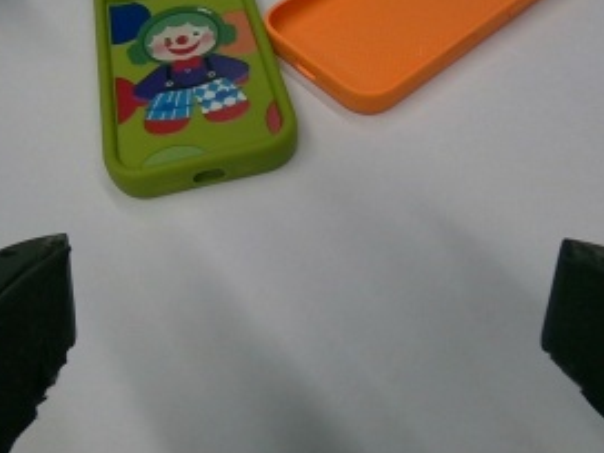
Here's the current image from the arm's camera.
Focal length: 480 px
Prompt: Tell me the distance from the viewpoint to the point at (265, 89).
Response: around 188 millimetres

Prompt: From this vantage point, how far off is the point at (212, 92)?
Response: around 189 millimetres

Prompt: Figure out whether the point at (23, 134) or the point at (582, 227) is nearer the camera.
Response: the point at (582, 227)

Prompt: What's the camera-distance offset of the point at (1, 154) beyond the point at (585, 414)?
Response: around 50 millimetres

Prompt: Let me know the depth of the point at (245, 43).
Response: around 202 millimetres

